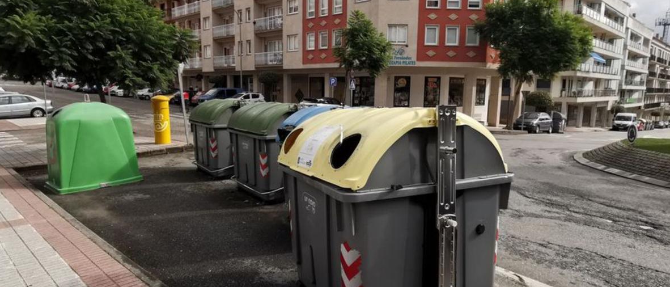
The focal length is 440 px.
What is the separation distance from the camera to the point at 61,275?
4.29m

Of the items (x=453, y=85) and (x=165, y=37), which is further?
(x=453, y=85)

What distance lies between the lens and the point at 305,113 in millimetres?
6874

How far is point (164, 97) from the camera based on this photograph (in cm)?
1266

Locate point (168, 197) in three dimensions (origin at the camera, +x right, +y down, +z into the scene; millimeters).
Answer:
(-2937, 945, 7667)

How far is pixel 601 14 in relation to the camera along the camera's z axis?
1906 inches

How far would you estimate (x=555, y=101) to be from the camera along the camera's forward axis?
1808 inches

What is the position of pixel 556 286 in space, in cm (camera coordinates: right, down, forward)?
(226, 146, 446)

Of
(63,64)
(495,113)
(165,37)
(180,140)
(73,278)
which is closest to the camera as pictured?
(73,278)

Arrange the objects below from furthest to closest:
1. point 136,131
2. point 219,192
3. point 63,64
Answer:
point 136,131 → point 63,64 → point 219,192

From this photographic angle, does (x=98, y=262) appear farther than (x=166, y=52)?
No

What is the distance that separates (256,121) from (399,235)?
15.1 feet

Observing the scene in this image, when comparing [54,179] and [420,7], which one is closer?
[54,179]

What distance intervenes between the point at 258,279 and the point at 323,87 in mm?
33248

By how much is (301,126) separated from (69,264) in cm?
283

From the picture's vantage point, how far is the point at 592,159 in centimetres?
1292

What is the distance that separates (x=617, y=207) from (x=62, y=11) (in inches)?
485

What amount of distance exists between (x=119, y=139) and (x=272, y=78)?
29131 millimetres

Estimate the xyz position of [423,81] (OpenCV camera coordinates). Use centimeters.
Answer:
(636, -448, 3148)

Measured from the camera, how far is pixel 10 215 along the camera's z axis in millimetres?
6154

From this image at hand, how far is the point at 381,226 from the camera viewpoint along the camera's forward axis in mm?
3209

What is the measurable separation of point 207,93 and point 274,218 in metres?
29.2

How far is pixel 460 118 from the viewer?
341cm
